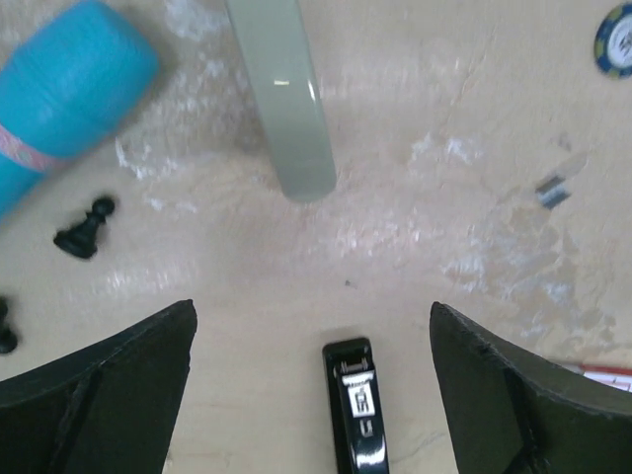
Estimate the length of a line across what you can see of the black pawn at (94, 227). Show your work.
Physical span ≈ 3.1 cm
Opposite edges: (65, 252), (115, 210)
Apparent span = √((115 − 65)² + (252 − 210)²) = 65 px
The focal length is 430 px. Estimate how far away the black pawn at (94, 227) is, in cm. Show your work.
Distance = focal length × physical span ÷ apparent span = 430 × 3.1 ÷ 65 = 20.5 cm
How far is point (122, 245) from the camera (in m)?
0.234
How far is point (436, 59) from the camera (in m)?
0.229
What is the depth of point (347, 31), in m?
0.216
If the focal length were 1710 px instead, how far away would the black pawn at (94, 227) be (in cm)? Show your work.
Distance = focal length × physical span ÷ apparent span = 1710 × 3.1 ÷ 65 = 81.6 cm
